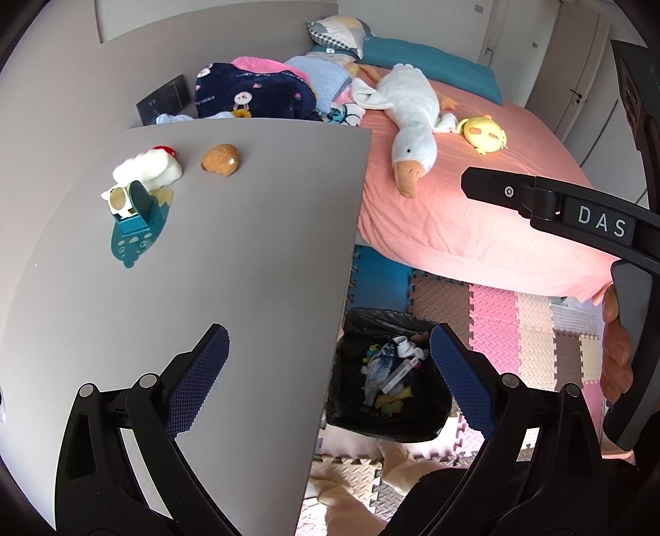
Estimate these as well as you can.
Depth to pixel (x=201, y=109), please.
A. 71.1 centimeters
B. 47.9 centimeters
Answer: B.
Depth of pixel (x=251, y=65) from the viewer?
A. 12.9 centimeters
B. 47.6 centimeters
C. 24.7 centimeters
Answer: B.
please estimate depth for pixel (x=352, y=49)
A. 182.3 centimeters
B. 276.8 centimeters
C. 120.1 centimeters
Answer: C.
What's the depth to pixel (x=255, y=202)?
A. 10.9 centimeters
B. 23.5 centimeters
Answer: B.
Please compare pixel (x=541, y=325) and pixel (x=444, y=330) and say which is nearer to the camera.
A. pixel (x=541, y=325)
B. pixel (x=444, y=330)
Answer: B.
